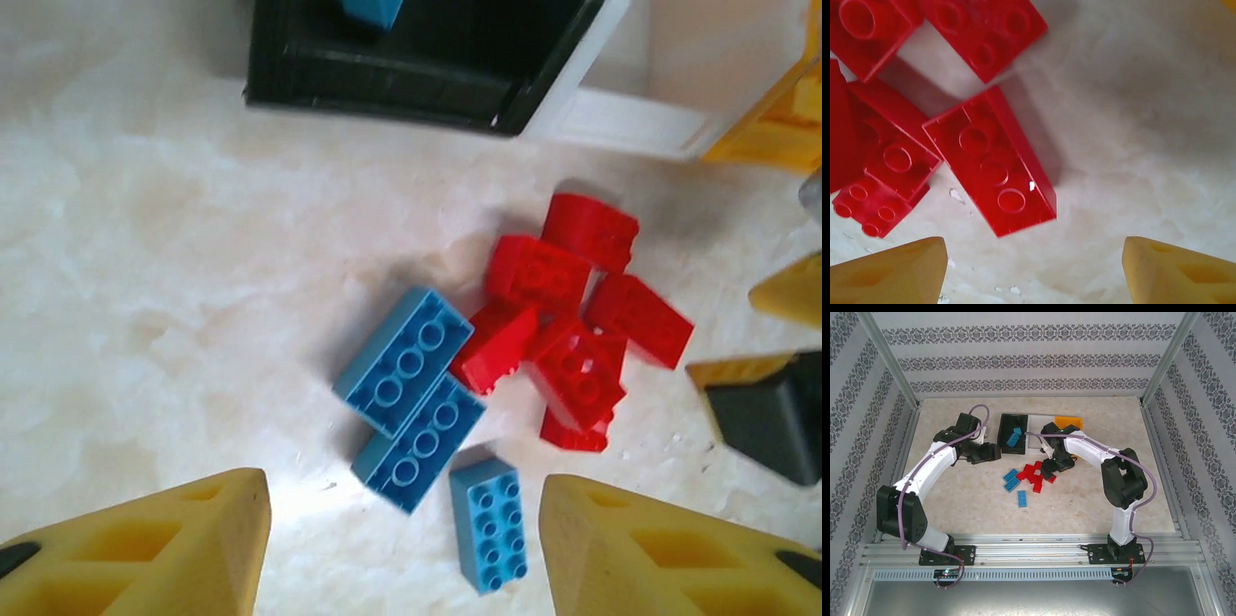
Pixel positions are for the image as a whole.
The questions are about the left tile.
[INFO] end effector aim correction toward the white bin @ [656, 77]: right 5.7 inches; up 2.6 inches
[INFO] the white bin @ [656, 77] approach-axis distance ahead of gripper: 9.9 inches
